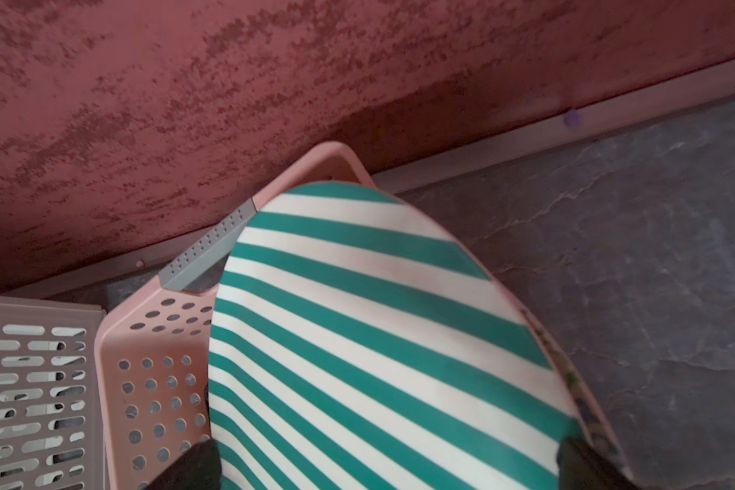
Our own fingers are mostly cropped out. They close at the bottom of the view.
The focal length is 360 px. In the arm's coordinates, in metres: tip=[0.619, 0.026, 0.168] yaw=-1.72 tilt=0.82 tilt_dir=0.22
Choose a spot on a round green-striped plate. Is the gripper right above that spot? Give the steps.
Round green-striped plate: at (376, 333)
Spot straight below the gripper: (425, 437)
Gap right in the image: about -0.019 m
Gap up in the image: about 0.035 m
Image right, in the arm's axes = (cos(yaw), sin(yaw)) = (cos(-1.72), sin(-1.72)) = (-0.149, -0.989)
Image up, in the arm's axes = (-sin(yaw), cos(yaw)) = (0.989, -0.149)
Move = gap right * image right + gap up * image up = -0.019 * (-0.149, -0.989) + 0.035 * (0.989, -0.149) = (0.037, 0.014) m
Target = tip + move = (0.619, 0.026) + (0.037, 0.014) = (0.656, 0.040) m
Distance to move = sqrt(0.037^2 + 0.014^2) = 0.040 m
Lined up (within 0.02 m)? 0.040 >= 0.02, so no
